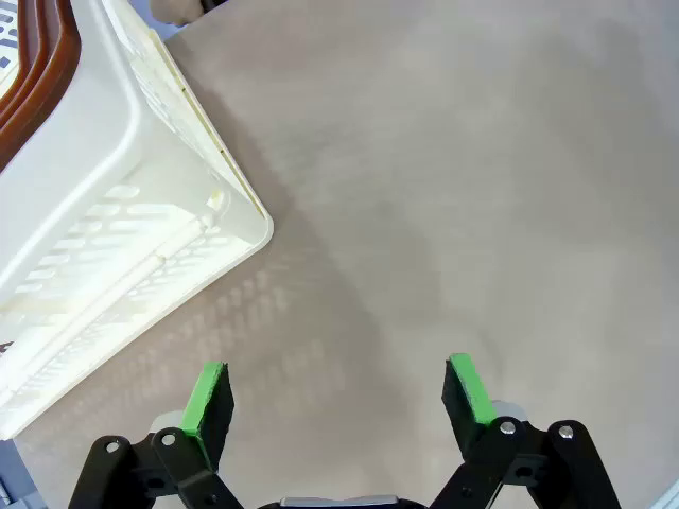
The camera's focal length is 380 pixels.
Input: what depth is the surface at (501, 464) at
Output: 0.080 meters.
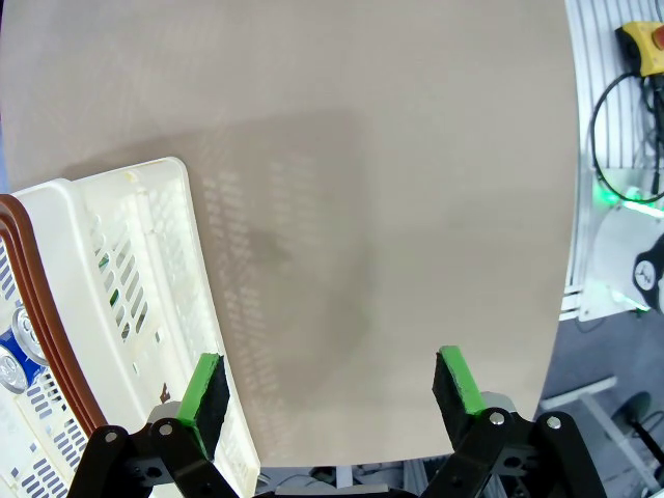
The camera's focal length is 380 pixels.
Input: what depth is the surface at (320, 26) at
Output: 0.269 meters.
